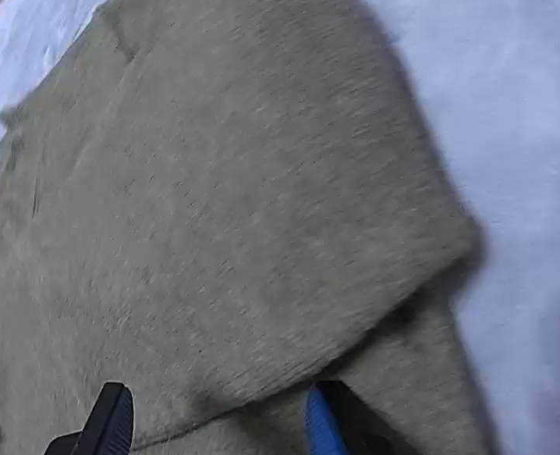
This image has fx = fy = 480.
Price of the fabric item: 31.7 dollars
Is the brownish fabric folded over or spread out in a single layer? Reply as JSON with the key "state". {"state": "folded over"}
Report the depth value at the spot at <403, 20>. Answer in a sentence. From the viewpoint of this photo, the spot at <403, 20> is 4.8 inches away.
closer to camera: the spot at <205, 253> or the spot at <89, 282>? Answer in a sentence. Depth-wise, of the spot at <205, 253> and the spot at <89, 282>, the nearer is the spot at <205, 253>.
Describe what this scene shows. A soft, brownish-grey piece of fabric lies on a pale, bluish-white surface, with one layer lying over another. The tips of a gripper, one dark and one partly blue, show at the bottom edge. The picture is a little blurry.
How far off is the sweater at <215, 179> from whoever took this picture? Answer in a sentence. The depth of the sweater at <215, 179> is 5.6 inches.
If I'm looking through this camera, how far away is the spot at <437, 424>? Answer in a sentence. By my estimate, the spot at <437, 424> is 3.8 inches from the camera.
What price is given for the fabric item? 31.7 dollars
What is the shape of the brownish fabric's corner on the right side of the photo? A rounded point
